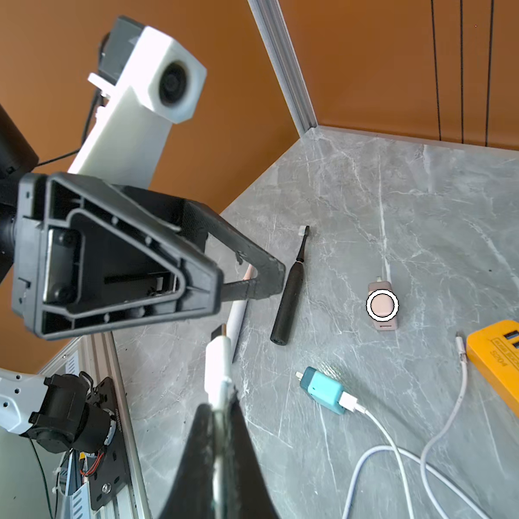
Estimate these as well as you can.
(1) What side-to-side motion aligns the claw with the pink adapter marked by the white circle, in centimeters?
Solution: Right by 19.8 centimeters
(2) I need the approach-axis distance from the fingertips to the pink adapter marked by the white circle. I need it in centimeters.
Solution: 23.1 centimeters
